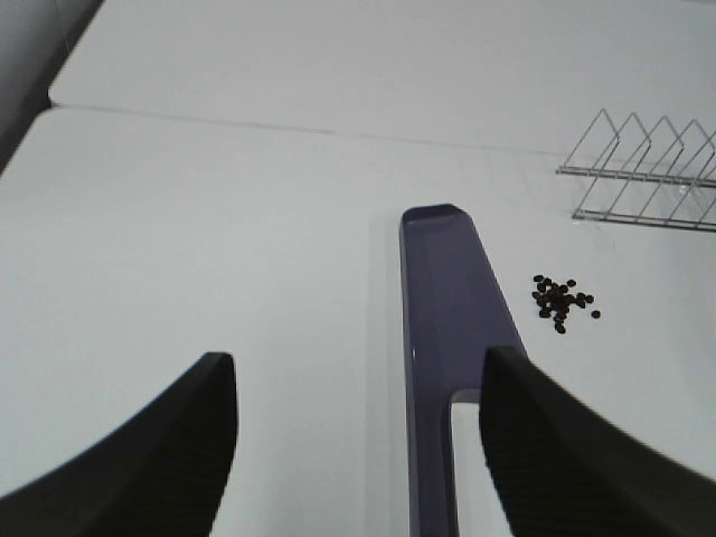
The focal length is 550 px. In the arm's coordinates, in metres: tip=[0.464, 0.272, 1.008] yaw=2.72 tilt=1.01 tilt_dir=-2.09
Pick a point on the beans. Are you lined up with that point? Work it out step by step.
Beans: pixel (563, 301)
Going straight down, the gripper lands: below the image
Gap right in the image ≈ 0.254 m
Gap up in the image ≈ 0.223 m
Image right, in the arm's axes = (cos(yaw), sin(yaw)) = (cos(2.72), sin(2.72)) = (-0.912, 0.409)
Image up, in the arm's axes = (-sin(yaw), cos(yaw)) = (-0.409, -0.912)
Move = gap right * image right + gap up * image up = 0.254 * (-0.912, 0.409) + 0.223 * (-0.409, -0.912) = (-0.323, -0.099) m
Goal = tip + move = (0.464, 0.272) + (-0.323, -0.099) = (0.141, 0.173) m
Distance to move = sqrt((-0.323)^2 + (-0.099)^2) = 0.338 m
Lined up (within 0.02 m)? 0.338 >= 0.02, so no
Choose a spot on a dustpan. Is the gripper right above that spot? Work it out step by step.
Dustpan: pixel (442, 336)
Going straight down, the gripper lands: below the image
Gap right in the image ≈ 0.130 m
Gap up in the image ≈ 0.174 m
Image right, in the arm's axes = (cos(yaw), sin(yaw)) = (cos(2.72), sin(2.72)) = (-0.912, 0.409)
Image up, in the arm's axes = (-sin(yaw), cos(yaw)) = (-0.409, -0.912)
Move = gap right * image right + gap up * image up = 0.130 * (-0.912, 0.409) + 0.174 * (-0.409, -0.912) = (-0.190, -0.106) m
Goal = tip + move = (0.464, 0.272) + (-0.190, -0.106) = (0.274, 0.166) m
Distance to move = sqrt((-0.190)^2 + (-0.106)^2) = 0.218 m
Lined up (within 0.02 m)? 0.218 >= 0.02, so no
